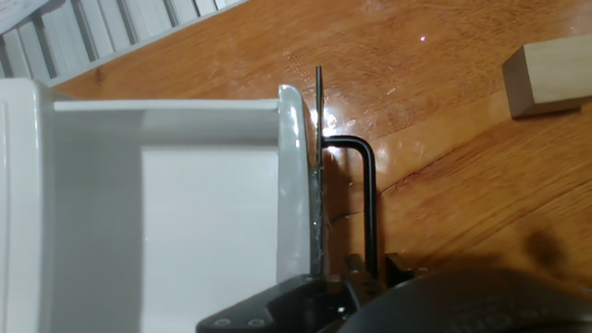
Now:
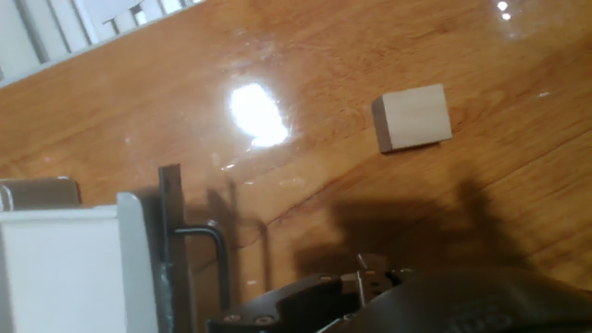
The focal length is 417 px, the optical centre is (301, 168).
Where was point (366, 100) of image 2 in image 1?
[497, 61]
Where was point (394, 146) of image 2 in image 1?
[536, 101]
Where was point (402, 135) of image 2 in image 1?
[546, 88]
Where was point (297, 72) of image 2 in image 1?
[420, 33]
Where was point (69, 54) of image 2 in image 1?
[198, 17]
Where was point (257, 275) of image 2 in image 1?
hidden
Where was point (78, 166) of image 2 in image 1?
hidden
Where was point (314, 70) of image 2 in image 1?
[439, 31]
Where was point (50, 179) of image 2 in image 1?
hidden
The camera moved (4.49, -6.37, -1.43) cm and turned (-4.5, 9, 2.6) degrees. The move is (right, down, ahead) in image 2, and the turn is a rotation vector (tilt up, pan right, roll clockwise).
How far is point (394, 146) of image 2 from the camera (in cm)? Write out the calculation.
Match in image 1: (536, 101)
Lens distortion: small
With the camera's turn undone = (536, 101) rotated by (4.5, -9, -2.6) degrees = (455, 64)
Shift in y = 64 - 146 = -82 px
Pixels from centre = 64 - 168 = -104 px
Depth = (focal length × move down - pixels from centre × move ahead) / shift = (417 × (-6.37) - (-104) × (-1.43)) / (-82) = (-2656.29 - 148.72) / (-82) = -2805.01 / (-82) = 34.2 cm
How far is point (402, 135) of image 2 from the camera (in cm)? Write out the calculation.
Match in image 1: (546, 88)
Lens distortion: small
With the camera's turn undone = (546, 88) rotated by (4.5, -9, -2.6) degrees = (464, 52)
Shift in y = 52 - 135 = -83 px
Pixels from centre = 52 - 168 = -116 px
Depth = (focal length × move down - pixels from centre × move ahead) / shift = (417 × (-6.37) - (-116) × (-1.43)) / (-83) = (-2656.29 - 165.88) / (-83) = -2822.17 / (-83) = 34.0 cm
